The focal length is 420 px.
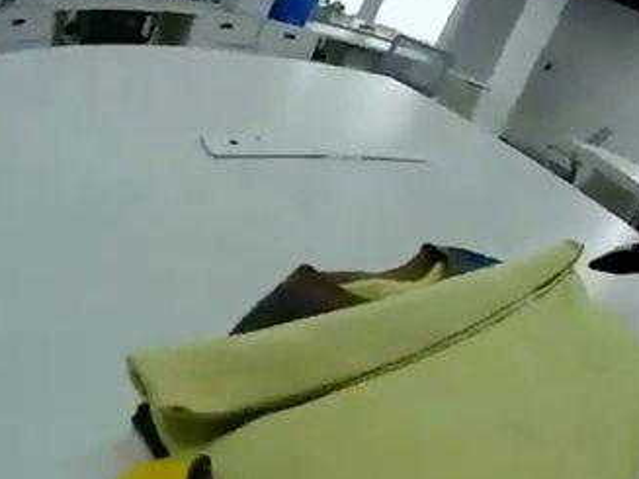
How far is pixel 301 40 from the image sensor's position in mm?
2328

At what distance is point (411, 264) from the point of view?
291 mm

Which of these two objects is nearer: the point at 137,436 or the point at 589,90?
the point at 137,436

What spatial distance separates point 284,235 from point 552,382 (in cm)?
20.5

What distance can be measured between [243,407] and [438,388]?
102mm

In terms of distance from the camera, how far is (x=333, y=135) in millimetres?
514

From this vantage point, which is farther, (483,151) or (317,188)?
(483,151)

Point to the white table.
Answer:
(0, 261)

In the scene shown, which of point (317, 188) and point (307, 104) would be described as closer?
point (317, 188)

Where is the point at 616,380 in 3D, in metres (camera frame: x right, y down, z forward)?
(0.208, 0.100, 0.226)

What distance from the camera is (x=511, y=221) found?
444mm

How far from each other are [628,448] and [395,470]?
0.508ft

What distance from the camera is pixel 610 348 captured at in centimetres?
25.7

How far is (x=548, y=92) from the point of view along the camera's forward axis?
452.4 cm

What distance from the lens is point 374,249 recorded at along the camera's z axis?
1.014 ft

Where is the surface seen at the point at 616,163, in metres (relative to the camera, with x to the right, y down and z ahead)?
(1.747, -0.528, 2.006)

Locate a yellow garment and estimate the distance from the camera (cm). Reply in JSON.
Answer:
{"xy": [430, 436], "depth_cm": 16.6}

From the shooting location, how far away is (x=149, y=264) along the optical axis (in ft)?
0.765

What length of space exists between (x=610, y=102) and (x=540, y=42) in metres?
1.167
